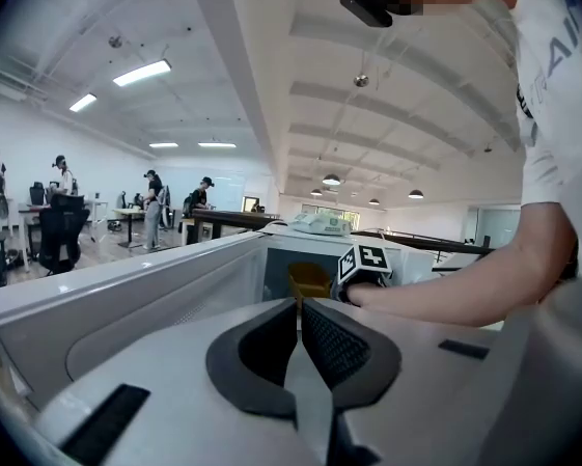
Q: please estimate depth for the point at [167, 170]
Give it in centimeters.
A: I'd say 479.6 cm.
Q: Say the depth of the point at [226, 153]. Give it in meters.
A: Looks like 4.898 m.
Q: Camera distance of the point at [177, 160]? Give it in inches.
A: Somewhere near 188.5 in.
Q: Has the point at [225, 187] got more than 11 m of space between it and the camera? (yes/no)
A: No.
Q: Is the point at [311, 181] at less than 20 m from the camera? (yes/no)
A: Yes.
